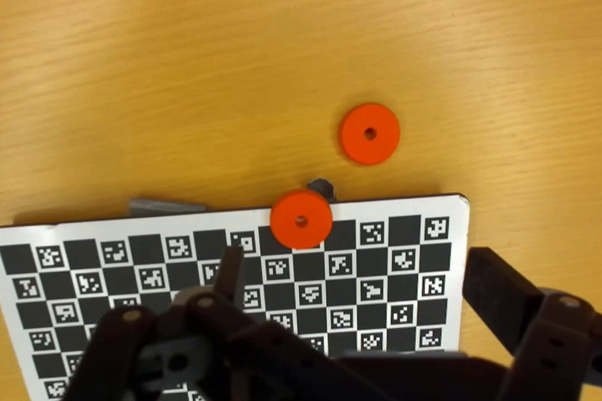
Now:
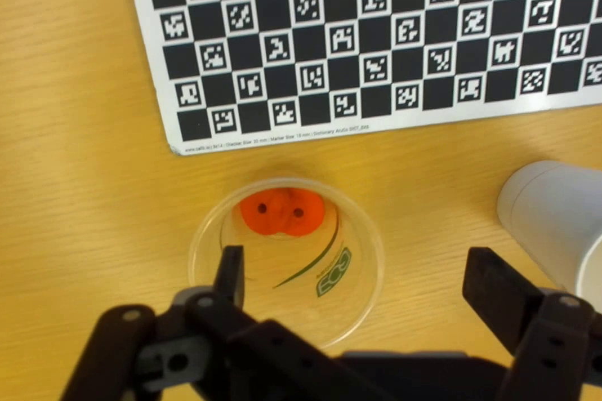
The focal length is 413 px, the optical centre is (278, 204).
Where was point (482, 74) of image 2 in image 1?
out of view
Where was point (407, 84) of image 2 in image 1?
out of view
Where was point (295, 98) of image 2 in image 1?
out of view
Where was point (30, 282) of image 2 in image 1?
out of view
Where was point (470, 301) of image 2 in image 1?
on the gripper
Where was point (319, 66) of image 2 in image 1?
out of view
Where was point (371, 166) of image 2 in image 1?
out of view
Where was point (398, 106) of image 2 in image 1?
out of view
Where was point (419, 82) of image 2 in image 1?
out of view
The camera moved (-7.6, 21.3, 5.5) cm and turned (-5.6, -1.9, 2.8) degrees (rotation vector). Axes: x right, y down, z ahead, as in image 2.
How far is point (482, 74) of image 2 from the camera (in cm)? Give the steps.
Same point in image 1: out of view, so can't triangulate
Depth ≈ 26.3 cm
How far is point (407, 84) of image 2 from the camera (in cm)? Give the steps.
Same point in image 1: out of view, so can't triangulate
Depth ≈ 26.5 cm
